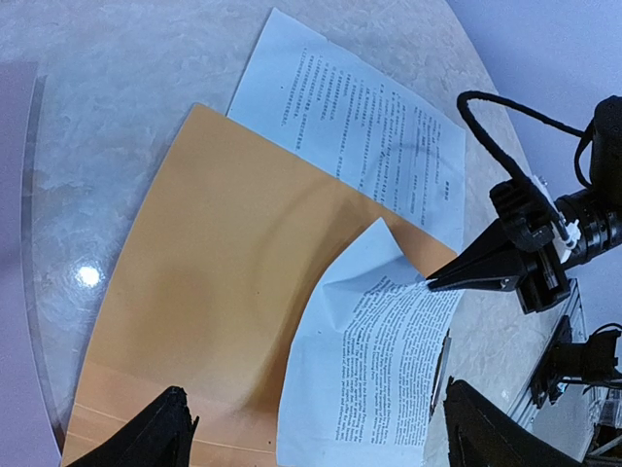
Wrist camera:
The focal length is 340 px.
To avoid a collision with the orange folder, should the gripper sidestep left or right?
Right.

Would a 30cm advance of the gripper leave its fingertips short of the spot where they're even with the orange folder?
No.

